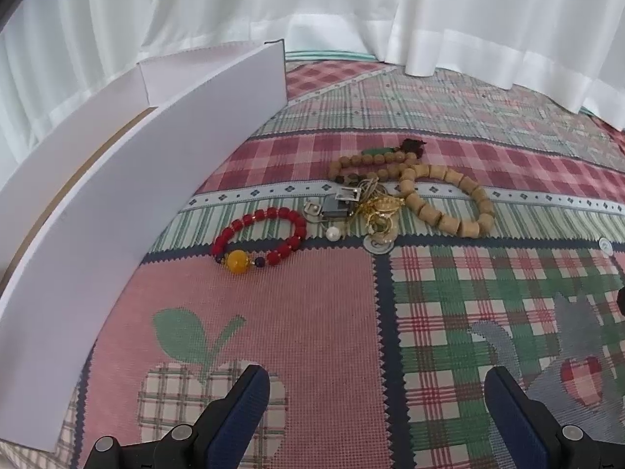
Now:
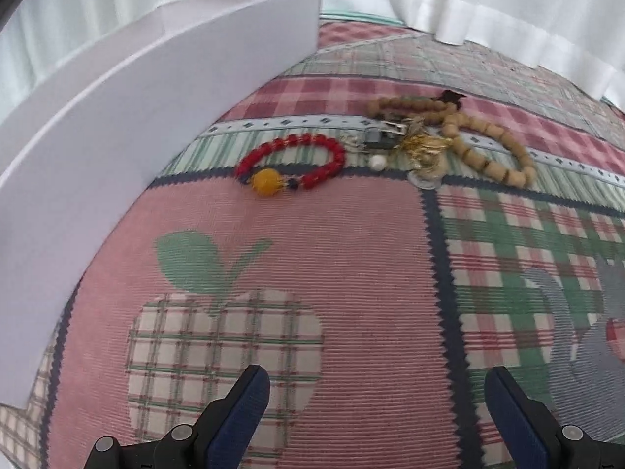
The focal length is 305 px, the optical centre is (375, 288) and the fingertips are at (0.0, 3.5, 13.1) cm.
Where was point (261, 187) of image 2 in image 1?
[233, 268]
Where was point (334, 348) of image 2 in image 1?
[295, 408]
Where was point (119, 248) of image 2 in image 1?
[122, 321]
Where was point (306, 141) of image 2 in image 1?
[272, 215]
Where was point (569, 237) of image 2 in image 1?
[525, 281]
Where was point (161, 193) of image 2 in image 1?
[152, 270]
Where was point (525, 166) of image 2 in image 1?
[482, 213]
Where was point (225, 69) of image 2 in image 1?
[204, 139]
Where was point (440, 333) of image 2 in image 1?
[383, 392]
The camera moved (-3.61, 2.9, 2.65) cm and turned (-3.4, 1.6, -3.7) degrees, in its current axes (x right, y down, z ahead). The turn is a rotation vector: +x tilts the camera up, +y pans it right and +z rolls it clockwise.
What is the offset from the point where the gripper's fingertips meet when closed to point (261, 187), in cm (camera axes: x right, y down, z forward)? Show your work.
Match in image 1: (233, 268)
Lens distortion: too large to triangulate
Depth ≈ 17.1 cm
Right of the camera ≈ -7.0 cm
Down from the camera ≈ -6.2 cm
Offset = (right, down, depth) - fingertips = (-7.0, -6.2, 17.1) - (0.0, 3.5, 13.1) = (-7.0, -9.7, 4.0) cm
Would closing now pinch that exact spot? no
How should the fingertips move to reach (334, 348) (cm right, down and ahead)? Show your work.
Match in image 1: (295, 408)
Lens distortion: too large to triangulate
Depth ≈ 14.1 cm
Right of the camera = (x - centre x) * depth / focal length = (334 - 375) * 14.1 / 305 = -1.9 cm
Down from the camera = (y - centre y) * depth / focal length = (348 - 288) * 14.1 / 305 = 2.8 cm
Offset = (right, down, depth) - fingertips = (-1.9, 2.8, 14.1) - (0.0, 3.5, 13.1) = (-1.9, -0.7, 1.0) cm
Would closing now pinch that exact spot? maybe
